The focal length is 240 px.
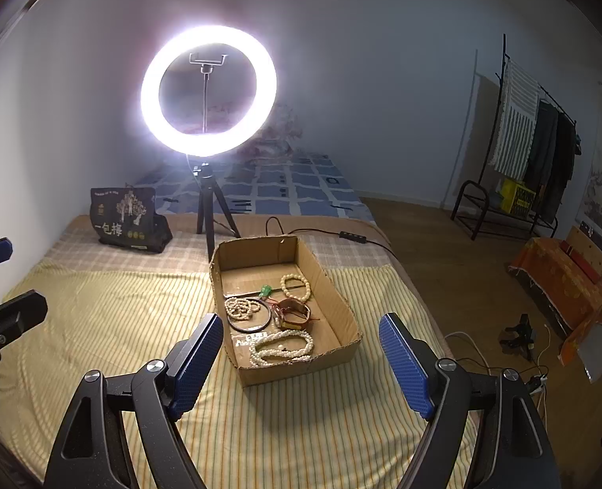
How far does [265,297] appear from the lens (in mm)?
409

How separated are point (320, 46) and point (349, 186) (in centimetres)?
108.4

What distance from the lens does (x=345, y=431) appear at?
8.99 inches

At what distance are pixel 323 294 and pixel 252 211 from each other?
1.425ft

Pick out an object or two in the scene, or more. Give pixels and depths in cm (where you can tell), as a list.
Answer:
- dark bangle [254, 324]
- small tripod [207, 210]: 47.5 cm
- open cardboard box [337, 296]: 35.7 cm
- white bead necklace [280, 345]
- green charm [265, 291]: 41.2 cm
- clothes rack [475, 225]

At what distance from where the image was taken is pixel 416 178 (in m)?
1.80

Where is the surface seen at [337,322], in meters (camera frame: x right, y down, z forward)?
(0.055, 0.119, 0.354)

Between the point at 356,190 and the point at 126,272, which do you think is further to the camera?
the point at 356,190

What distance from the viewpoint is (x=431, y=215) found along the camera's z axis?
69.30 inches

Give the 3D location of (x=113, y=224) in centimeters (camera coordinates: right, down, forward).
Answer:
(-45.2, -5.3, 45.7)

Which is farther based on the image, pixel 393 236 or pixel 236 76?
pixel 393 236

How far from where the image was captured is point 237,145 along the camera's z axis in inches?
16.71

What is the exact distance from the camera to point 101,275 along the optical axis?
391mm

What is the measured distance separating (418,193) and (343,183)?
113.9 centimetres

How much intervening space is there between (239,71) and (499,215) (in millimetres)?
2532

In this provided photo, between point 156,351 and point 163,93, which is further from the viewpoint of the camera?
point 163,93

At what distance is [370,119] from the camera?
153.9cm

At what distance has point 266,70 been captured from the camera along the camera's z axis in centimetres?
34.7
